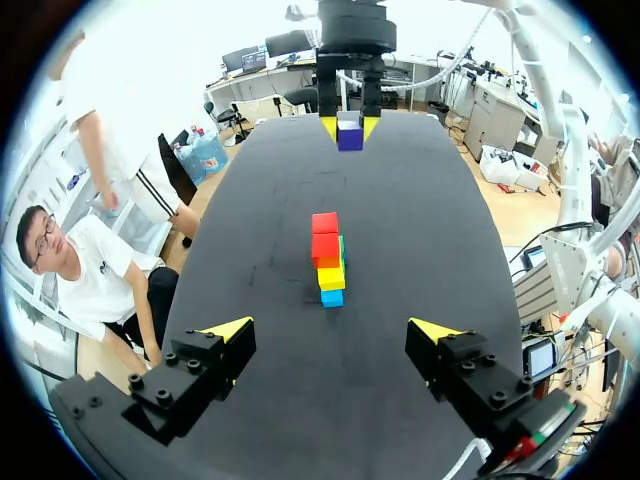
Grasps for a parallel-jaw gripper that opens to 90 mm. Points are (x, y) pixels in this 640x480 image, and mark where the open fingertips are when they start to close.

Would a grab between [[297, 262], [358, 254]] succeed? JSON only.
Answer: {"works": true}

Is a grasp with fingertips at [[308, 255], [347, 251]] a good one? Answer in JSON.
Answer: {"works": true}

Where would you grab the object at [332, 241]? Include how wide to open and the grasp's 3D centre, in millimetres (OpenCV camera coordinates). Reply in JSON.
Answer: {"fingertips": [[308, 255], [348, 250]], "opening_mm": 52, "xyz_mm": [-2, 11, 267]}

